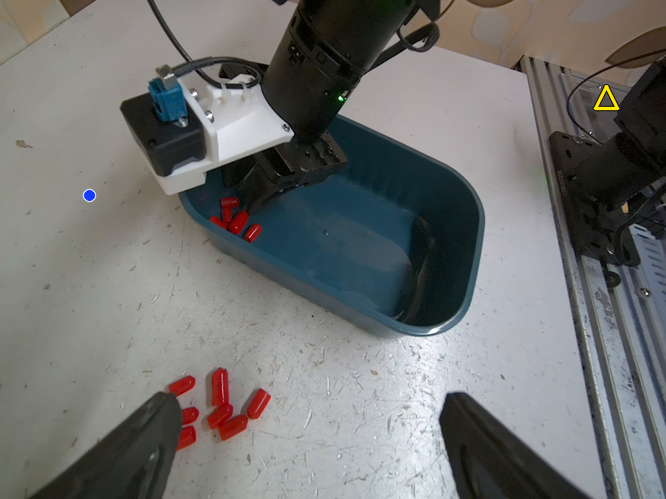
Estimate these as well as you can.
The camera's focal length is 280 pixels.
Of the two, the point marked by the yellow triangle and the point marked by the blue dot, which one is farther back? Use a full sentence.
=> Of the two, the point marked by the yellow triangle and the point marked by the blue dot, the farther is the point marked by the yellow triangle.
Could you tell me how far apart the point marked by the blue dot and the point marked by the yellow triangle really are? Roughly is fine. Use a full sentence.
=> The point marked by the blue dot and the point marked by the yellow triangle sit about 79 centimetres from each other.
